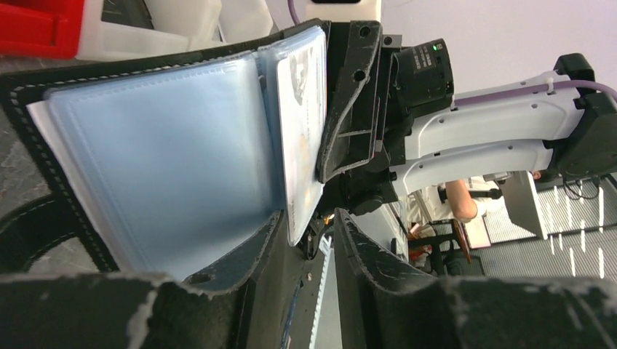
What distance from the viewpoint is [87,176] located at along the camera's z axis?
94 mm

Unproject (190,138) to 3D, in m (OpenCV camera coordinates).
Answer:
(-0.042, -0.013, 0.108)

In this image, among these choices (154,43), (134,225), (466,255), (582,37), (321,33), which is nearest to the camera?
(134,225)

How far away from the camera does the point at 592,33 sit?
56.7 cm

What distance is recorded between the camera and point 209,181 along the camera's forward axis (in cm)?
11.9

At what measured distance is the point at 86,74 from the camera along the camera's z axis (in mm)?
89

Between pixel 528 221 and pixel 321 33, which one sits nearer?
pixel 321 33

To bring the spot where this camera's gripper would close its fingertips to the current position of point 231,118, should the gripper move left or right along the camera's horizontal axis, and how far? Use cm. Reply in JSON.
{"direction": "left", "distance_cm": 2.8}

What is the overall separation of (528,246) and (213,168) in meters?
4.589

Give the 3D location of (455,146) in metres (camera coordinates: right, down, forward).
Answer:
(0.170, -0.034, 0.374)

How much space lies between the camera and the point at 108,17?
26.6 cm

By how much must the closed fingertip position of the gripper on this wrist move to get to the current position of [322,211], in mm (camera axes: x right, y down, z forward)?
(16, 41, 361)

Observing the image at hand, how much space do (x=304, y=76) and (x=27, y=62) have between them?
8.47 inches

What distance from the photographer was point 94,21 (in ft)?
0.712

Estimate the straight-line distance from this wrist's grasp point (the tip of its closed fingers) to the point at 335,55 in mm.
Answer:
130

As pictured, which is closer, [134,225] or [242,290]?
[242,290]

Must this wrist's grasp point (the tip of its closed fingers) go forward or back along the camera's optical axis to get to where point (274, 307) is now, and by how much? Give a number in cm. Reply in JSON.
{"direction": "back", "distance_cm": 4.4}

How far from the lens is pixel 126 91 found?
91mm

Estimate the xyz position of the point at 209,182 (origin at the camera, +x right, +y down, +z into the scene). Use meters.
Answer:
(-0.040, 0.003, 0.119)

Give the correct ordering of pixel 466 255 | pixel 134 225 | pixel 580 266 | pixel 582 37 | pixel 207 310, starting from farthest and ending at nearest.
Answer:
pixel 580 266
pixel 466 255
pixel 582 37
pixel 134 225
pixel 207 310

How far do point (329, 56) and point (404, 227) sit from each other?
3.054ft

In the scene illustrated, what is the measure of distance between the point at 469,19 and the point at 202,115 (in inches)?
25.32

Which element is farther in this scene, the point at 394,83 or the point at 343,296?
the point at 394,83

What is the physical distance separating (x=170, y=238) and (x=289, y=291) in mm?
319

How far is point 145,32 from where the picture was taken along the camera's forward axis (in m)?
0.262

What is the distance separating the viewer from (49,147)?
8.7 centimetres

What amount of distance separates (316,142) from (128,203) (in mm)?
101
